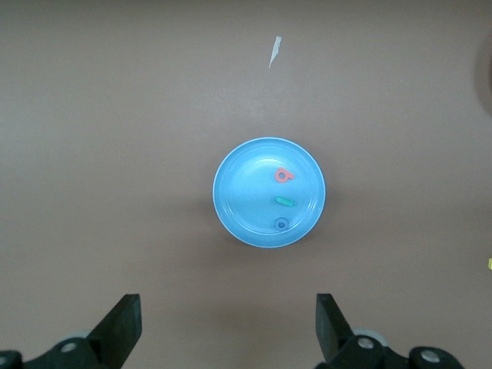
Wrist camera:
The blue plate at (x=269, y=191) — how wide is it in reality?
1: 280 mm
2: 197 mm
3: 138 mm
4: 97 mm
2

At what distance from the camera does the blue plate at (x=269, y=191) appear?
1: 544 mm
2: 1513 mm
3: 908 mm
1

